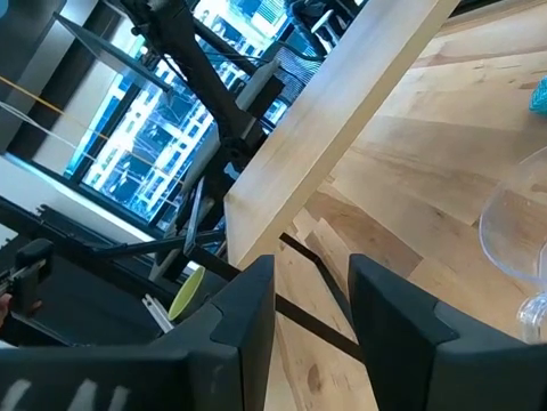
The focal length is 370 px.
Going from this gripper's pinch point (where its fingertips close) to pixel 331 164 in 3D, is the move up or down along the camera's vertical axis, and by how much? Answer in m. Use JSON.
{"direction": "up", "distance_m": 0.045}

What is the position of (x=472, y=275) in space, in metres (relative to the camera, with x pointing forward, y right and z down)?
(0.269, 0.148, 0.052)

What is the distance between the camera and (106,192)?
3531 millimetres

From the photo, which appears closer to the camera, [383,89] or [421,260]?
[383,89]

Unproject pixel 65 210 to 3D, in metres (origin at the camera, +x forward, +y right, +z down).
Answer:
(3.329, -1.863, 0.046)

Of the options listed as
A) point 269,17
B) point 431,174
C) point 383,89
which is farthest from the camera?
point 269,17

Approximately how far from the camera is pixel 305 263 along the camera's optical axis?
0.499 metres

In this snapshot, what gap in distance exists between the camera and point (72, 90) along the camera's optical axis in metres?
3.269

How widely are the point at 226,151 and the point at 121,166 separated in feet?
10.121

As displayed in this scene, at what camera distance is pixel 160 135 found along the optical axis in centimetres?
345.7

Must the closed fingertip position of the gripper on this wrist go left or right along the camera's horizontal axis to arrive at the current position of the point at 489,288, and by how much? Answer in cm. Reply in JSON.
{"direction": "right", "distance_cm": 13.8}

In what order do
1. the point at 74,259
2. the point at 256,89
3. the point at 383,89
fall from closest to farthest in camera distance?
1. the point at 383,89
2. the point at 74,259
3. the point at 256,89

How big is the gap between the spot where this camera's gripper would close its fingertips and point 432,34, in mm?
190

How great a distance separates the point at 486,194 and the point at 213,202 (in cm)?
84.2

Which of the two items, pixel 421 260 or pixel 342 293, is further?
pixel 342 293

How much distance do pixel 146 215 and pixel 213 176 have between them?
283.3 cm

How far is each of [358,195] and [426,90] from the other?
0.172m

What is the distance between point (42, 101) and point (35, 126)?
0.753 feet

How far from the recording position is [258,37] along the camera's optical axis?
3390 millimetres

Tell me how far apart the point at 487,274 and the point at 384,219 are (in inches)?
6.03

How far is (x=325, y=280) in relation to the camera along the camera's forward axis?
1.430 ft

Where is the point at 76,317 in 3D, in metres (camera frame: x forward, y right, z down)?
(2.765, -1.466, 0.838)

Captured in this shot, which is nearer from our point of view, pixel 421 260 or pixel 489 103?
pixel 421 260

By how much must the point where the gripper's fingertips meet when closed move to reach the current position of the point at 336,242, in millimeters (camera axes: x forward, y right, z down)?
(356, 67, 28)

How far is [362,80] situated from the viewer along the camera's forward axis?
255 mm

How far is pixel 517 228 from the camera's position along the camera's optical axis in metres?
0.259

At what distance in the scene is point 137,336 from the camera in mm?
2932
